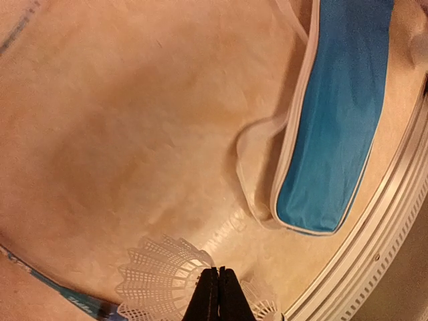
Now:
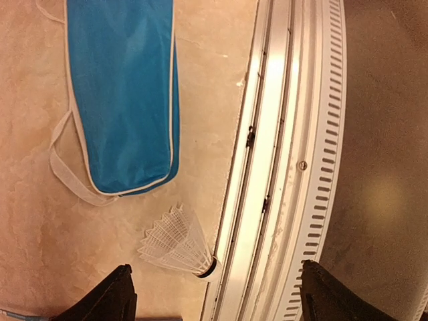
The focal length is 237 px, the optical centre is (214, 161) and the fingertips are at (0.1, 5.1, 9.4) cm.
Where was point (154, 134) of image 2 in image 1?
[339, 196]
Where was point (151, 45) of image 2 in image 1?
[366, 126]
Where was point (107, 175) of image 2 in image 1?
[296, 207]
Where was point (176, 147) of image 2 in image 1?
[345, 213]
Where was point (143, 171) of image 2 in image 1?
[320, 219]
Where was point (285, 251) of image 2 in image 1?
[334, 312]
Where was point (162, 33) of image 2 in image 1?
[374, 122]
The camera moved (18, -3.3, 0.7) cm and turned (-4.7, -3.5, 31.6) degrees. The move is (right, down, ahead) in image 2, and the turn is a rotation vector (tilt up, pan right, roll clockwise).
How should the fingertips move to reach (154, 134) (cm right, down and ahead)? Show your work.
In image 1: (339, 196)
Lens distortion: too large to triangulate
Estimated depth ≈ 19.1 cm
Right of the camera ≈ -5.0 cm
Down from the camera ≈ -2.2 cm
Offset = (right, down, depth) − fingertips = (-5.0, -2.2, 19.1) − (0.1, 5.1, 9.4) = (-5.1, -7.3, 9.7) cm
If I closed now, would that point be between the fingertips? no
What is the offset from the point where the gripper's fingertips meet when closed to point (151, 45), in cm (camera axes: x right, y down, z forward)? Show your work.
In image 1: (366, 126)
Lens distortion: too large to triangulate
Estimated depth ≈ 18.9 cm
Right of the camera ≈ -5.6 cm
Down from the camera ≈ -10.3 cm
Offset = (right, down, depth) − fingertips = (-5.6, -10.3, 18.9) − (0.1, 5.1, 9.4) = (-5.7, -15.4, 9.5) cm
If I closed now, would that point be between the fingertips? no
